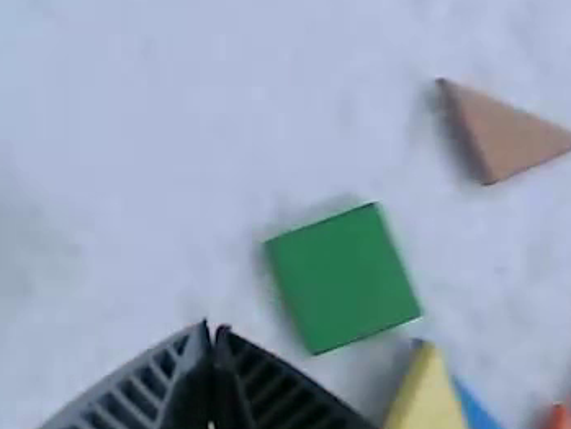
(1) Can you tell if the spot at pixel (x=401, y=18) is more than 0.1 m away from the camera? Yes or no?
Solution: yes
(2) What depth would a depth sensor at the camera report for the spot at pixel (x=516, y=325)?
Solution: In this image, the depth of the spot at pixel (x=516, y=325) is roughly 0.215 m.
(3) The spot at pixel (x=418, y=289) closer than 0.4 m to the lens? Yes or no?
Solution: yes
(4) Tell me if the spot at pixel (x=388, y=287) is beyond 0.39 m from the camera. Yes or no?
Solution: no
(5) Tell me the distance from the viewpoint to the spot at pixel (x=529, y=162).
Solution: Relative to the camera, the spot at pixel (x=529, y=162) sits at a depth of 0.214 m.
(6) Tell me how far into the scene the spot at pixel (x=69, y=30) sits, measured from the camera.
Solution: In camera coordinates, the spot at pixel (x=69, y=30) has a depth of 0.213 m.
